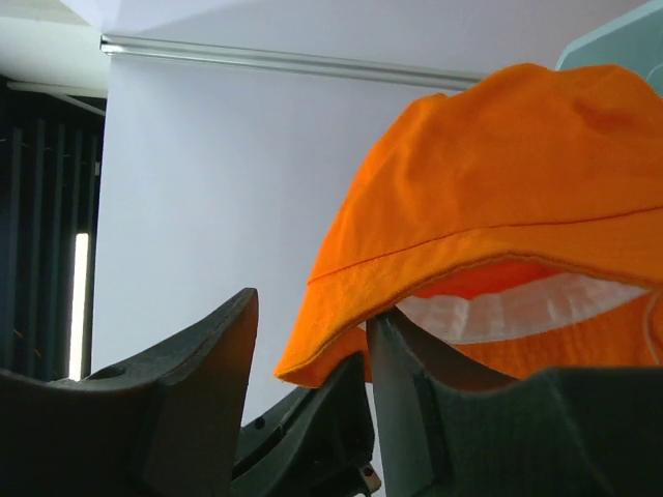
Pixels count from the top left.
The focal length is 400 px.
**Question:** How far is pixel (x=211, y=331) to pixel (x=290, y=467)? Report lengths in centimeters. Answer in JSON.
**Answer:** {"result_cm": 18.3}

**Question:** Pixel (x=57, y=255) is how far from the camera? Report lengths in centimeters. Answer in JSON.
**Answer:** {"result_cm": 240.6}

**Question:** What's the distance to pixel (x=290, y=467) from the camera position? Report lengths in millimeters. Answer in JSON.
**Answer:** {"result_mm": 243}

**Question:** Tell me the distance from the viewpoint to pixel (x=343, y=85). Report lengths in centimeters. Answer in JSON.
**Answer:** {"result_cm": 84.9}

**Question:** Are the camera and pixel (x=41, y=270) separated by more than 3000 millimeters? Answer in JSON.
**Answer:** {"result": false}

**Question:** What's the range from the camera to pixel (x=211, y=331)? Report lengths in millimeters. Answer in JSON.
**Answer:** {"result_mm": 100}

